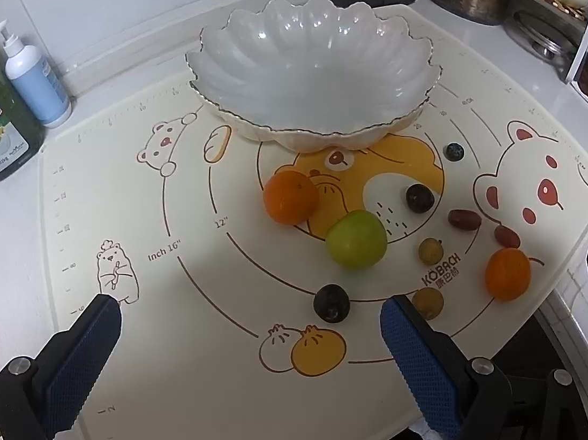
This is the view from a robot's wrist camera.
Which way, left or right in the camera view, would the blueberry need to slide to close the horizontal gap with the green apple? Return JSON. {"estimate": "left"}
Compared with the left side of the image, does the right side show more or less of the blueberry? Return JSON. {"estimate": "more"}
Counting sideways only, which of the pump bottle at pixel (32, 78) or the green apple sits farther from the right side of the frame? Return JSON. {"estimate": "the pump bottle"}
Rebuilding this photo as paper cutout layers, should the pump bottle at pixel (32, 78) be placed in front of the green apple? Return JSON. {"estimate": "no"}
